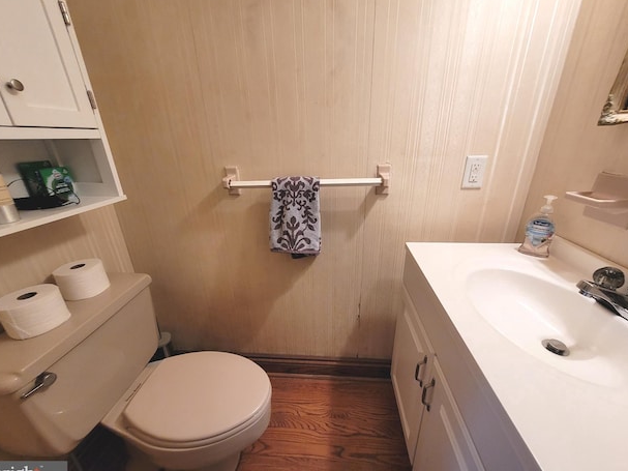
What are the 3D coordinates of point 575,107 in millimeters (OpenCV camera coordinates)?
(846, -413, 830)

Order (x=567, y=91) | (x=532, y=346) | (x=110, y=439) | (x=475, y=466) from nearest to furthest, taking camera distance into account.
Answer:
1. (x=475, y=466)
2. (x=532, y=346)
3. (x=567, y=91)
4. (x=110, y=439)

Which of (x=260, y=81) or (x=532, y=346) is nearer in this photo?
(x=532, y=346)

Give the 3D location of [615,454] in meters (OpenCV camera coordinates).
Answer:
(0.41, 0.30, 0.34)

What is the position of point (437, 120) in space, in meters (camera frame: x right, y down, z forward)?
(0.46, -0.43, 0.97)

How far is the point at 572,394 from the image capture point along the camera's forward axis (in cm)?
41

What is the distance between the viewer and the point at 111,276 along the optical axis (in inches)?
40.9

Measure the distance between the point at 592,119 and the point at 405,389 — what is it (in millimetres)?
1093

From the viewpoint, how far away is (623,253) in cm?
68

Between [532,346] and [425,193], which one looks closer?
[532,346]

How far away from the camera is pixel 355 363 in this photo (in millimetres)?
1379

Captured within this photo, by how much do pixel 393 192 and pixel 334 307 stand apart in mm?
620

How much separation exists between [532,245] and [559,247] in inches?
3.0

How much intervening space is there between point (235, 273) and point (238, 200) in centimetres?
37

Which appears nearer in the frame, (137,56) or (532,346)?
(532,346)

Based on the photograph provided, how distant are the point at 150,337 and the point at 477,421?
115cm

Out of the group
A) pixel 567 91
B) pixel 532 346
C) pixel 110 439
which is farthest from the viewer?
pixel 110 439

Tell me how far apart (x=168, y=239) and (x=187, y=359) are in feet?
1.82

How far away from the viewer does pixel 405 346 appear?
1.00 meters

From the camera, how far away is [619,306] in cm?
59

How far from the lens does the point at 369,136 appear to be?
1008 millimetres

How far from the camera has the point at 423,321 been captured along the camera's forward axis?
0.82m

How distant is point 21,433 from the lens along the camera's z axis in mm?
673
